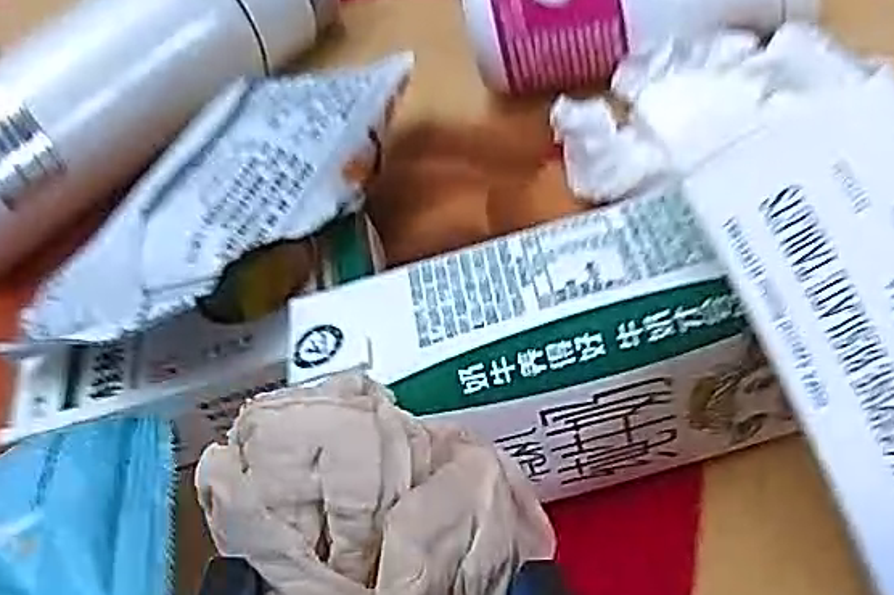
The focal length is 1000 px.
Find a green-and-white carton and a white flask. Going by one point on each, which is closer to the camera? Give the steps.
Green-and-white carton: at (550, 343), depth: about 17.5 cm
White flask: at (116, 86), depth: about 31.7 cm
Depths: 17.5 < 31.7
Answer: green-and-white carton
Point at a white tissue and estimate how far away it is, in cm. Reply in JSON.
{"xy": [695, 102], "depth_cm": 15.4}
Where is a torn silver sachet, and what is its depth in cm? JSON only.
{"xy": [245, 182], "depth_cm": 23.4}
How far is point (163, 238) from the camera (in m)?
0.219
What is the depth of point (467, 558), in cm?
12.0
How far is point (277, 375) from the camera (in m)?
0.229
